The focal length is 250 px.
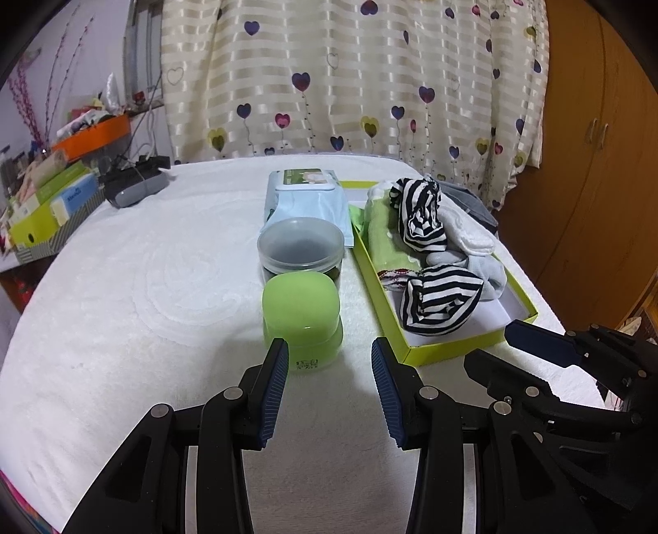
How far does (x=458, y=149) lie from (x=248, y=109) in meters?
0.735

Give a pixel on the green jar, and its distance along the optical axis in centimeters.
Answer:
[302, 318], 14.3 centimeters

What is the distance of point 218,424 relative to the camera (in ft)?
0.202

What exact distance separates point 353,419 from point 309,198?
20.2 centimetres

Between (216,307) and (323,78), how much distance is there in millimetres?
679

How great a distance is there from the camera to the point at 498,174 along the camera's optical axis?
30.94 inches

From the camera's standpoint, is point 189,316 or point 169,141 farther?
point 169,141

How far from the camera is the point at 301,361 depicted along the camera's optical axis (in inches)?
6.20

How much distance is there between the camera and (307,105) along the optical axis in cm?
64.4

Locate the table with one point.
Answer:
(123, 296)

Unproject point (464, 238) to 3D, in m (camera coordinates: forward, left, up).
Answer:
(0.185, -0.111, 0.033)

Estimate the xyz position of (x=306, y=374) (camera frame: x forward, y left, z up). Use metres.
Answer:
(0.176, 0.016, -0.070)

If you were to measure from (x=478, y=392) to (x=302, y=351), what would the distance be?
145 mm

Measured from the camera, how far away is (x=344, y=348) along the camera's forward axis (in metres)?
0.194

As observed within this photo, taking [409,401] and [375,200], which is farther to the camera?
[375,200]

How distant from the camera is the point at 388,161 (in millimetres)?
564

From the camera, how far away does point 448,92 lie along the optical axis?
62.0 cm

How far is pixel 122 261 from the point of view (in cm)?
25.7

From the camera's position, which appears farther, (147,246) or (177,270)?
(147,246)
